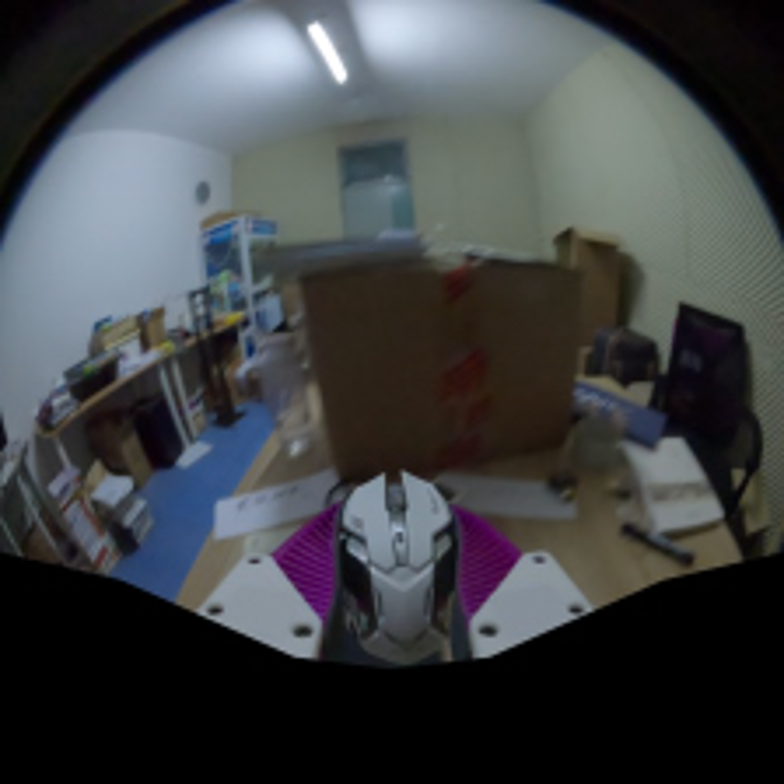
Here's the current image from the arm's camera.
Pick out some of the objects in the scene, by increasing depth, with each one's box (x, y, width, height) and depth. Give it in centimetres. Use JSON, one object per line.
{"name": "white paper sheet", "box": [438, 472, 140, 50], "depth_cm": 40.1}
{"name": "large brown cardboard box", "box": [301, 262, 280, 218], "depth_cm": 40.7}
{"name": "clear plastic container", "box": [574, 416, 49, 56], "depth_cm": 41.2}
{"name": "white paper sheet", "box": [214, 469, 126, 70], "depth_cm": 42.9}
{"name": "clear plastic container", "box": [256, 332, 56, 126], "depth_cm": 50.4}
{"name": "black bag", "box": [588, 326, 70, 59], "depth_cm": 140.0}
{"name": "large brown cardboard box", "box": [553, 228, 70, 118], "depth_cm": 156.7}

